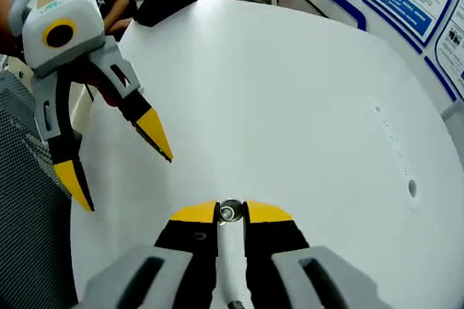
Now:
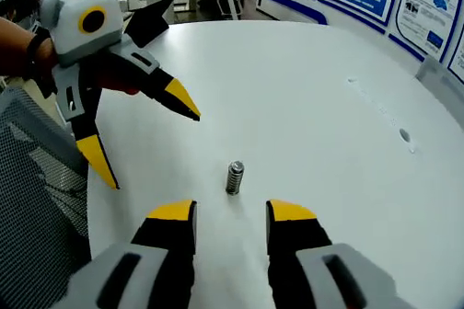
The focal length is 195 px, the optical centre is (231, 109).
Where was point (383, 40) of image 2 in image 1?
[418, 59]
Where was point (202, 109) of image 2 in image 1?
[207, 116]
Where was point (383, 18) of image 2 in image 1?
[423, 38]
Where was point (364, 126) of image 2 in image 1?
[375, 171]
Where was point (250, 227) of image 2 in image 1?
[223, 261]
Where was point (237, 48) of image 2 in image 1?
[266, 42]
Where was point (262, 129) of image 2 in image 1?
[267, 155]
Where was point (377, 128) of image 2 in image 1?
[388, 175]
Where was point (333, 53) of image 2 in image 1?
[367, 70]
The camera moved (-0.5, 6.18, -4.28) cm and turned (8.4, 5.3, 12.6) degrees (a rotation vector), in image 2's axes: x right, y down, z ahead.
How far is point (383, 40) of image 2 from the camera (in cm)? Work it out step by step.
Match in image 1: (418, 59)
Lens distortion: too large to triangulate
Depth ≈ 155.5 cm
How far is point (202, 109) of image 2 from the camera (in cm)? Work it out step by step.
Match in image 1: (207, 116)
Lens distortion: small
Corrected for the turn = (207, 116) rotated by (-8.4, -5.3, -12.6) degrees = (193, 152)
Shift in y = 152 - 109 = 43 px
Pixels from centre = 152 - 109 = 43 px
Depth = (focal length · move down - pixels from centre · move ahead) / shift = (195 · 6.18 - 43 · (-4.28)) / 43 = (1205.1 - (-184.04)) / 43 = 1389.14 / 43 = 32.3 cm
